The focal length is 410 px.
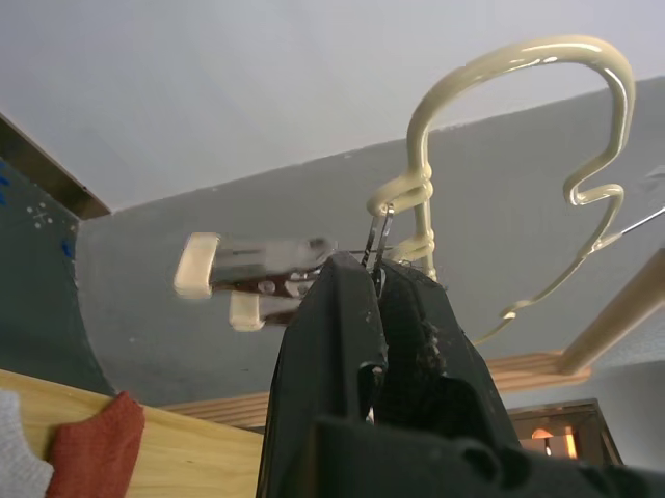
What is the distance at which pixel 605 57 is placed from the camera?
79 millimetres

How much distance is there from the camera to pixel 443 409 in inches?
2.50

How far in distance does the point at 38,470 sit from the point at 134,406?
89 millimetres

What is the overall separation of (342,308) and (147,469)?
336mm

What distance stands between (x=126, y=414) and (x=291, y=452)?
326 millimetres

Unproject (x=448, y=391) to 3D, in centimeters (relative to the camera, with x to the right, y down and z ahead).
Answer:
(1.8, 2.2, 6.3)

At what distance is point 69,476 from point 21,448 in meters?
0.04

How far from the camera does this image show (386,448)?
0.160 feet

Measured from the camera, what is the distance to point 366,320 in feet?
0.22

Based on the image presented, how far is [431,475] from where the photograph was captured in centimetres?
4.8

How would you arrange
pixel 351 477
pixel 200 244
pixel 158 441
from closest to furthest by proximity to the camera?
pixel 351 477 < pixel 200 244 < pixel 158 441

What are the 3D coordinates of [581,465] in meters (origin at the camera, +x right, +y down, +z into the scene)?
(0.033, 0.029, 0.053)

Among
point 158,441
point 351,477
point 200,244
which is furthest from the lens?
point 158,441

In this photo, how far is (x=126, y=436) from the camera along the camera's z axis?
31.7 centimetres

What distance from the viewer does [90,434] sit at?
0.955ft

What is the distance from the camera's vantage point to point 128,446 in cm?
31.5

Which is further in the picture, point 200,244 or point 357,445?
point 200,244

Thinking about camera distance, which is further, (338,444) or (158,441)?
(158,441)

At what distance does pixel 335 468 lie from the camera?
4.8 cm

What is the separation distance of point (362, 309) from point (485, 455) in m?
0.03

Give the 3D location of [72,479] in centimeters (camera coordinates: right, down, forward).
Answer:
(-17.3, 15.4, 26.8)

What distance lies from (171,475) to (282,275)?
0.29 metres
